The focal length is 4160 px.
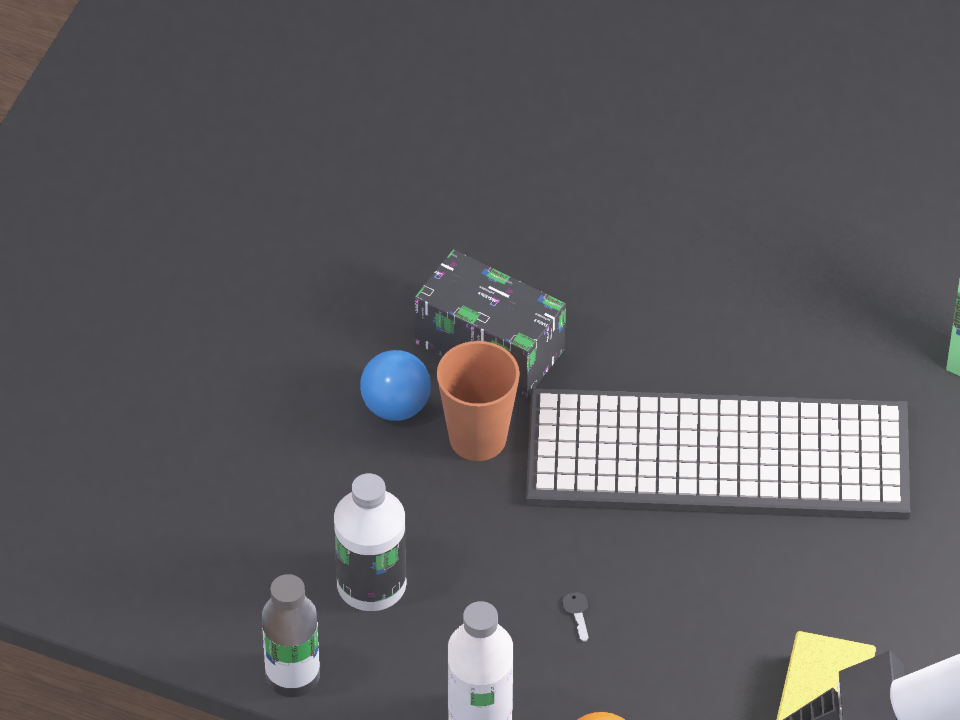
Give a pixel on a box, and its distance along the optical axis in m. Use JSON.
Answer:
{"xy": [490, 316], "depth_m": 3.938}

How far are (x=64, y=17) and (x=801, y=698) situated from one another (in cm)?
213.1

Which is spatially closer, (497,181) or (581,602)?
(581,602)

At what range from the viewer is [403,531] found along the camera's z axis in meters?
3.758

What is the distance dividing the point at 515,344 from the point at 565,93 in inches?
15.36

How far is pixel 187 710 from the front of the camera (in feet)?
15.901

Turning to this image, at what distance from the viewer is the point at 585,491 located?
3884 millimetres

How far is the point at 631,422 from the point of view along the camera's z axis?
3.930m

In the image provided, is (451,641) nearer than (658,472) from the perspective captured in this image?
Yes

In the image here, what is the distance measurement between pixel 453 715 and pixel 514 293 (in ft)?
1.490

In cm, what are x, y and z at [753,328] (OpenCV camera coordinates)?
(26.4, -3.0, 402.2)

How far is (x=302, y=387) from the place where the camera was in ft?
13.046

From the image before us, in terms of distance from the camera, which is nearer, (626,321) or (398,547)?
(398,547)

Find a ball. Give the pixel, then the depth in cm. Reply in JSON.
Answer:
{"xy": [395, 385], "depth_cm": 390.3}

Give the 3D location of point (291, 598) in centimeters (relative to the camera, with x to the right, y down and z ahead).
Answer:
(-16.6, 21.0, 365.9)

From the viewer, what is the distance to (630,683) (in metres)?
3.769

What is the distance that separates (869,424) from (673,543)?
227mm

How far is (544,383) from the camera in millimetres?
3980

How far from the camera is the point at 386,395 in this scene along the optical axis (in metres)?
3.905
